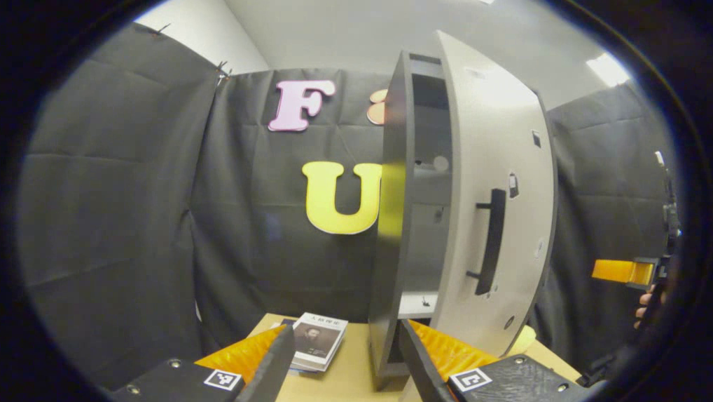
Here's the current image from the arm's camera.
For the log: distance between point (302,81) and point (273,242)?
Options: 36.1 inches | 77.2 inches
36.1 inches
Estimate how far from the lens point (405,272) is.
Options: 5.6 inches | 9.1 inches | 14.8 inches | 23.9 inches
14.8 inches
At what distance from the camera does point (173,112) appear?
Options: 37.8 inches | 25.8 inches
25.8 inches
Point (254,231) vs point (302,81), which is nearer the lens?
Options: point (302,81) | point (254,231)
point (254,231)
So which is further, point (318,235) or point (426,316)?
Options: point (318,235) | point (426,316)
point (318,235)
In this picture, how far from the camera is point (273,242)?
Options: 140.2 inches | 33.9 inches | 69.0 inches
33.9 inches
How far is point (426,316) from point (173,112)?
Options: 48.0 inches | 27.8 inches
48.0 inches
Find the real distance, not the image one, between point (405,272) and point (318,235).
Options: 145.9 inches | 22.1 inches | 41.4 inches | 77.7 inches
22.1 inches
